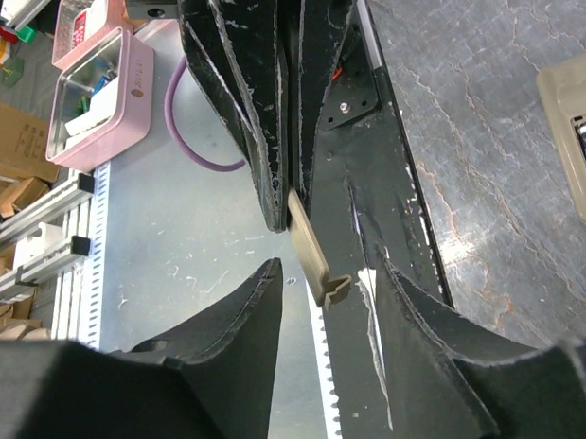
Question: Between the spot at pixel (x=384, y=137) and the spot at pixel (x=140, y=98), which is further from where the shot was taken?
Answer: the spot at pixel (x=140, y=98)

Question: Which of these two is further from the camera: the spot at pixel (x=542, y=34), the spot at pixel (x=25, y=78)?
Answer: the spot at pixel (x=25, y=78)

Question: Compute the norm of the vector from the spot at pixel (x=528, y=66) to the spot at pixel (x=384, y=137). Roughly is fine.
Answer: 5 in

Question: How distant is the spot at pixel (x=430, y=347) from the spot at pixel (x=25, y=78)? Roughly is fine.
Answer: 162 in

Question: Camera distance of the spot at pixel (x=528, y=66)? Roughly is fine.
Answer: 13 in

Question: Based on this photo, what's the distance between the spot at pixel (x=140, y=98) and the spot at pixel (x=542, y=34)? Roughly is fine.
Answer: 21 in

